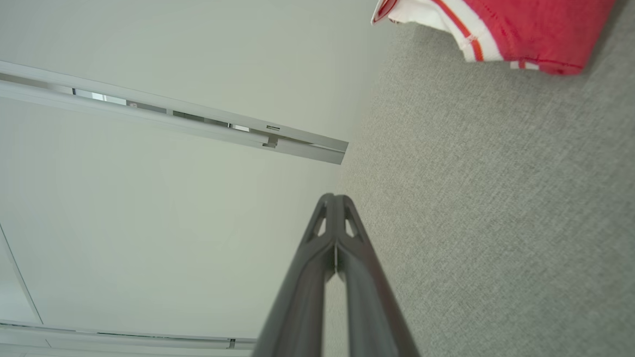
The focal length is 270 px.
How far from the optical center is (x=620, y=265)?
9.5 centimetres

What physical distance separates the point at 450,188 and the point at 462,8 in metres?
0.109

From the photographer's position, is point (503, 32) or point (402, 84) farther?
point (402, 84)

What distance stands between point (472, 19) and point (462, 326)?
0.565 ft

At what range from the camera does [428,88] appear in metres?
0.231

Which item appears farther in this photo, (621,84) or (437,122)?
(437,122)

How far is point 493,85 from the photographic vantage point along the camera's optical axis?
0.164 metres

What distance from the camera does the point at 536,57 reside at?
0.363 feet

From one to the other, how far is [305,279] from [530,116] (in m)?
0.148

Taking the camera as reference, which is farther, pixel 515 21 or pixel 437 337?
pixel 437 337

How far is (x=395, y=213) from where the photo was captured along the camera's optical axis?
24.4 centimetres

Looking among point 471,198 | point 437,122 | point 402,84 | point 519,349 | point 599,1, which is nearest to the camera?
point 599,1

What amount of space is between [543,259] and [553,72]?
0.293 feet

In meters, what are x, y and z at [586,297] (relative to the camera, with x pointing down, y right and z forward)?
(0.050, 0.112, 0.104)

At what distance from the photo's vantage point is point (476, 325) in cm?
14.9

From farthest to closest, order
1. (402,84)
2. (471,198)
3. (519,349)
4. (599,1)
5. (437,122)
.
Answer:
(402,84) → (437,122) → (471,198) → (519,349) → (599,1)

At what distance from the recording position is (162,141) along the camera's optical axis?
571 millimetres

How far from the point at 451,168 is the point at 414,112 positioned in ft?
0.265

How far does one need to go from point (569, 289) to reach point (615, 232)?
0.031 meters

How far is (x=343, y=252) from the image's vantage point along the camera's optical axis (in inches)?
2.98

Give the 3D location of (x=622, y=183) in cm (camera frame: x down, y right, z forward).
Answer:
(0.2, 12.0, 9.8)

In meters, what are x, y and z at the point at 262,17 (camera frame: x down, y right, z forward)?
(-0.300, -0.103, 0.501)

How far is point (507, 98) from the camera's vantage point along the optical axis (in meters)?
0.153
